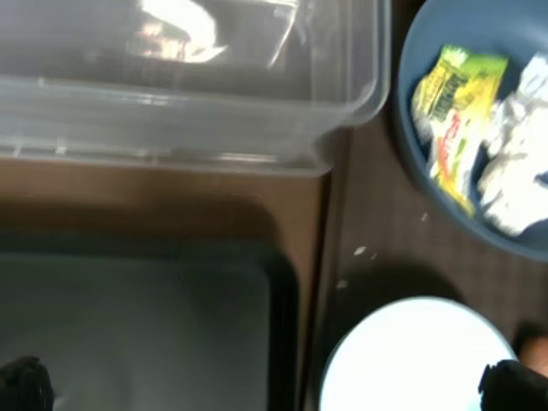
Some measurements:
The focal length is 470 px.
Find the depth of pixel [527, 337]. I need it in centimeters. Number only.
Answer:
31.7
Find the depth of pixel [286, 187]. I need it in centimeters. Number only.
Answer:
31.2
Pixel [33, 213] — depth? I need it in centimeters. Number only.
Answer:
28.0
